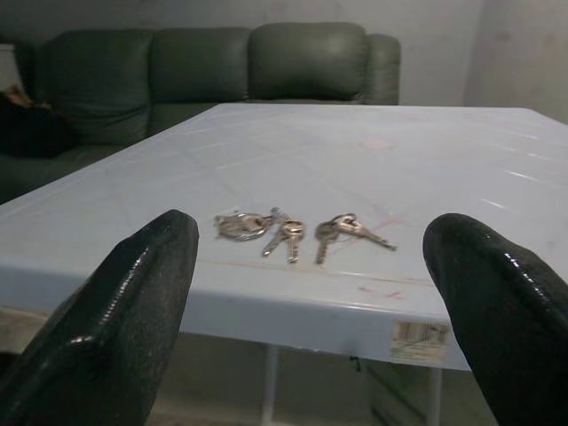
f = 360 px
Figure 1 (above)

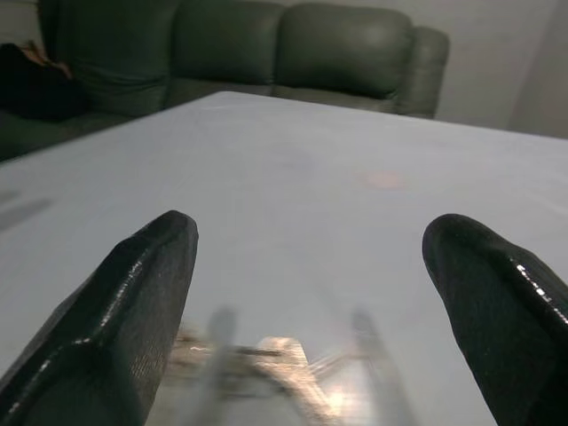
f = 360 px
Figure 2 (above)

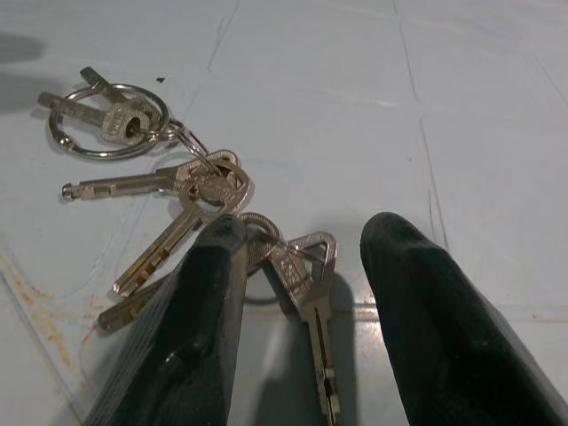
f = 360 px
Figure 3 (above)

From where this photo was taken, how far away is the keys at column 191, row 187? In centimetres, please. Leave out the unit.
12.2
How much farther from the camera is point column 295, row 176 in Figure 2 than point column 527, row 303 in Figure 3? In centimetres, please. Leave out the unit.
29.9
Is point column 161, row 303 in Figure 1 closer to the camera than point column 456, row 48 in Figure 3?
yes
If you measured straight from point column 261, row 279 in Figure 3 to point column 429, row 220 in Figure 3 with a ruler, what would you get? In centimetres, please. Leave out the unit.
6.9
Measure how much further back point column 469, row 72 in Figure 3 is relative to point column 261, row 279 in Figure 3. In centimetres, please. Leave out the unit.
10.8
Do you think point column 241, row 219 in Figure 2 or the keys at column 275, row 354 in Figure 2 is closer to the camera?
keys at column 275, row 354 in Figure 2
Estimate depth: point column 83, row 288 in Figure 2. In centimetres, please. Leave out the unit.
6.3
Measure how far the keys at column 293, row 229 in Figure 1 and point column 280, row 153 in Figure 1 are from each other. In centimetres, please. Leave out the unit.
24.7
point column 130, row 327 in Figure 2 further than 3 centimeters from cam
yes
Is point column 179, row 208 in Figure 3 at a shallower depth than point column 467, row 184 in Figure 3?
yes
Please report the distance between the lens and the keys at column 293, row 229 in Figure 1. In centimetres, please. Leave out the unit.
30.3
